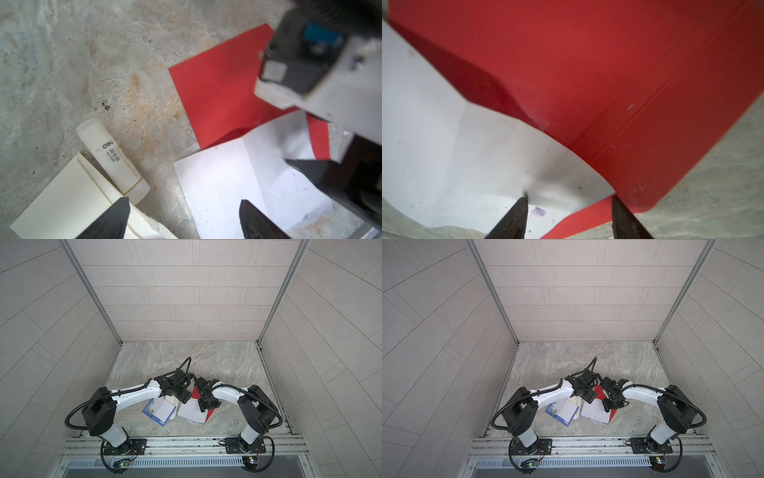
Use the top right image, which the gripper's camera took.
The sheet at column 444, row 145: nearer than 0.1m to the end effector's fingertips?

yes

